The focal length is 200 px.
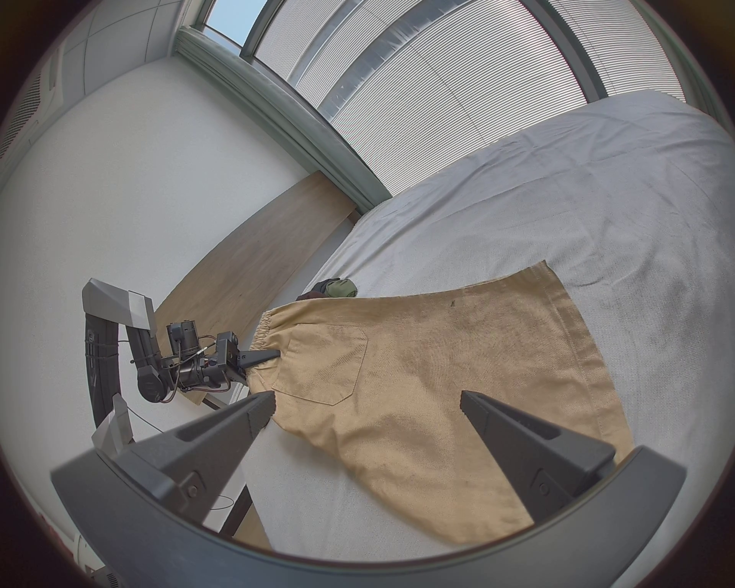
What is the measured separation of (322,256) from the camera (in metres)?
1.16

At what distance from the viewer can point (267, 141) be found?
1.09 meters

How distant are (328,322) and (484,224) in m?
0.35

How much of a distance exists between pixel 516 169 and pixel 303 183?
1185mm

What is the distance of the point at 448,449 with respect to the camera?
151 mm

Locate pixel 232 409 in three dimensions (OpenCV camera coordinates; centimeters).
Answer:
(-5.3, 4.5, 6.2)

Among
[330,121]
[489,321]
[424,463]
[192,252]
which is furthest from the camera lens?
[330,121]

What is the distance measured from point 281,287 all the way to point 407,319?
2.779ft

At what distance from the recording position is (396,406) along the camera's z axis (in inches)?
8.09

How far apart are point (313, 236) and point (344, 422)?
43.12 inches

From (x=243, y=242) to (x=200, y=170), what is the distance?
547 millimetres

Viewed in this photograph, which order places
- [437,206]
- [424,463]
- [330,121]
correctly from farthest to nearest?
1. [330,121]
2. [437,206]
3. [424,463]

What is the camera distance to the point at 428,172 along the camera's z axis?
1080 mm

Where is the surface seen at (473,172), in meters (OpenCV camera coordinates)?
(0.361, -0.409, 0.556)

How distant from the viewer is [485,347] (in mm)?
199

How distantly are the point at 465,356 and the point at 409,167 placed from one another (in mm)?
1255

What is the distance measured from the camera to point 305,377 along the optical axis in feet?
0.90

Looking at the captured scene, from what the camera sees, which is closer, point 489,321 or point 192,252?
point 489,321

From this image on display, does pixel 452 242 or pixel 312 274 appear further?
pixel 312 274

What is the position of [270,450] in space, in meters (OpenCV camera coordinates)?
(-0.199, 0.320, 0.317)

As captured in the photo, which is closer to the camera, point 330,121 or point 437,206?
point 437,206

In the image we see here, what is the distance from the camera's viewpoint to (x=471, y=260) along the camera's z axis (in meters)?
0.31

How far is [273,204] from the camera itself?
40.19 inches
